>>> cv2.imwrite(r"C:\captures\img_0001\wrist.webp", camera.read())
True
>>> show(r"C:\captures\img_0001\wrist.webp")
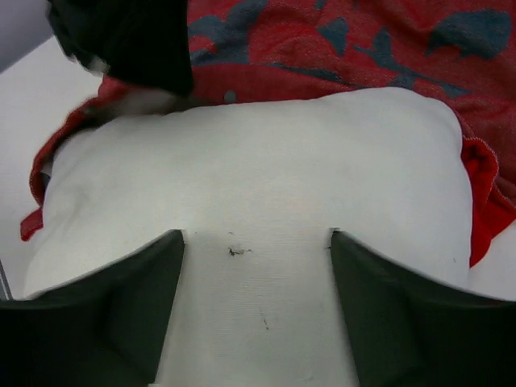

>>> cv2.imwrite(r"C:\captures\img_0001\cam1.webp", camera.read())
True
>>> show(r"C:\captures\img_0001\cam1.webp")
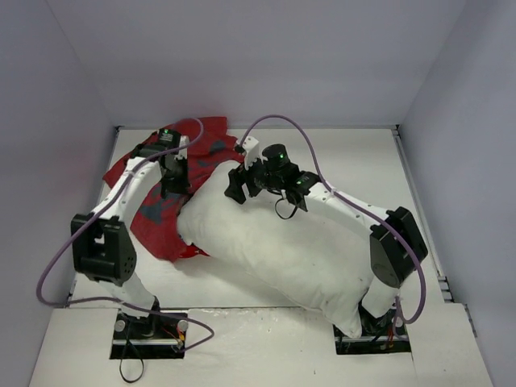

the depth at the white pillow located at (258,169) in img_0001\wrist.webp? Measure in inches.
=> around 6 inches
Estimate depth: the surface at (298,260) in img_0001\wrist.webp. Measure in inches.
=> around 5 inches
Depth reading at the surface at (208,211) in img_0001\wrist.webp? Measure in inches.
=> around 6 inches
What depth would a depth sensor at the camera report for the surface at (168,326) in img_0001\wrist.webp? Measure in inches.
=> around 5 inches
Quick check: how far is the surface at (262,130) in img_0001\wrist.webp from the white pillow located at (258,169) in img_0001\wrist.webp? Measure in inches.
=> around 1 inch
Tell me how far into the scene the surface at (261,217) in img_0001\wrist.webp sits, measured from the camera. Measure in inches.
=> around 6 inches
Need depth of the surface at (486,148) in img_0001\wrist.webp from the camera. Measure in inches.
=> around 10 inches
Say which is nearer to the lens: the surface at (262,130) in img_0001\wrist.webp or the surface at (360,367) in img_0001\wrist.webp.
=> the surface at (360,367) in img_0001\wrist.webp
